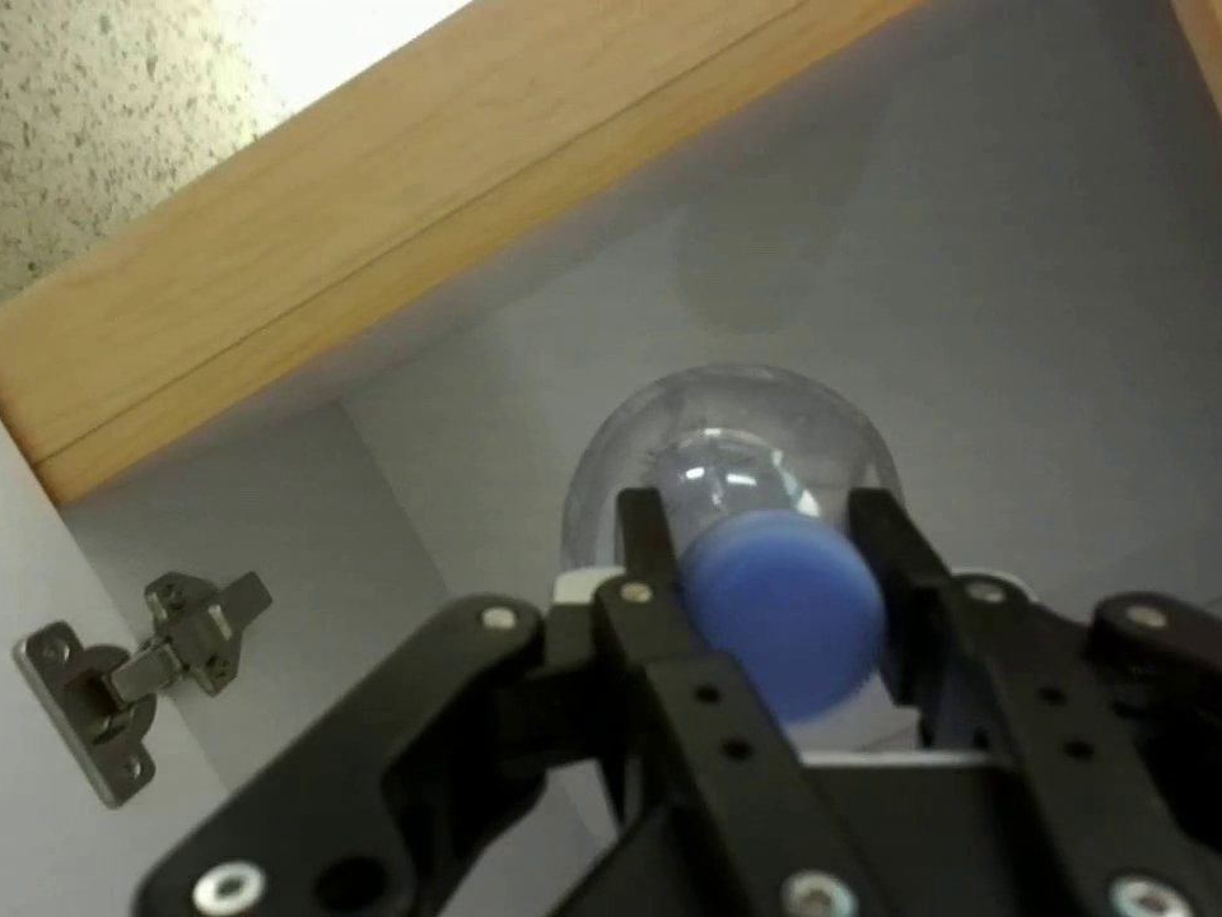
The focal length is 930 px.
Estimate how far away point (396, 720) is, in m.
0.098
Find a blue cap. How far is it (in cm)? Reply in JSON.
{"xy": [784, 618], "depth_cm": 14.1}
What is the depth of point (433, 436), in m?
0.590
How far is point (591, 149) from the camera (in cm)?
28.4
